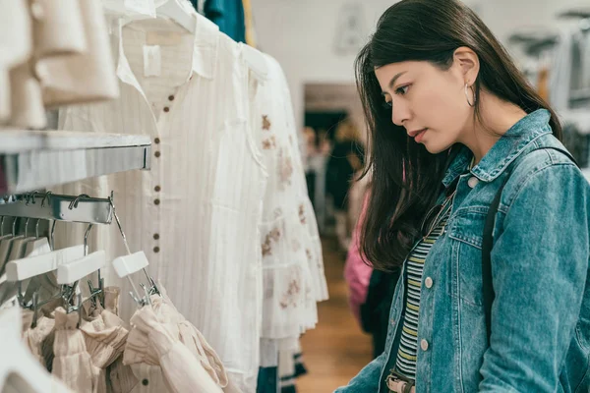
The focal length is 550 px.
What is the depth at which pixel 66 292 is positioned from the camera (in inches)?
39.7

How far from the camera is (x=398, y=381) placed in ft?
3.98

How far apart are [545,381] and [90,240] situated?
104 cm

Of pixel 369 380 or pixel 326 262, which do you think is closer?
pixel 369 380

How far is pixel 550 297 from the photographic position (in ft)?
2.92

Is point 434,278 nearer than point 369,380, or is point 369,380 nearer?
point 434,278

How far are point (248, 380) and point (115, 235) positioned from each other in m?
0.53

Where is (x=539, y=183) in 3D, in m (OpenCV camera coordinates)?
(0.40, -0.02, 0.92)

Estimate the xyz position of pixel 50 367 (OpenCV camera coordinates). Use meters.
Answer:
(-0.43, 0.30, 0.97)

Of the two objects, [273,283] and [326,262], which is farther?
[326,262]

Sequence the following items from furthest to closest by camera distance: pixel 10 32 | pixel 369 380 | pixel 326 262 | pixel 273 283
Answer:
1. pixel 326 262
2. pixel 273 283
3. pixel 369 380
4. pixel 10 32

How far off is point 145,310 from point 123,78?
24.7 inches

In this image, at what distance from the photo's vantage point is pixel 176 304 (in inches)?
58.1

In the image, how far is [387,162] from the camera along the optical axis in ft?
4.57

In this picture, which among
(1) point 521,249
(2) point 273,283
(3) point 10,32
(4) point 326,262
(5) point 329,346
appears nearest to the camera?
(3) point 10,32

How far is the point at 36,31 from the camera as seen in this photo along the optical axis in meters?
0.58

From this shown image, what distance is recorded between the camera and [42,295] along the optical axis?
1.10 meters

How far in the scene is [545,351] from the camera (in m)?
0.90

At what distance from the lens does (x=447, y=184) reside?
1285 mm

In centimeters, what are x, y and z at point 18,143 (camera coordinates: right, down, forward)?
(-28, -5, 57)

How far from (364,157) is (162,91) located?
22.7 inches

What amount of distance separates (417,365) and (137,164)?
2.21 ft

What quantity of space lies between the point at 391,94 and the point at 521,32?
4.47m
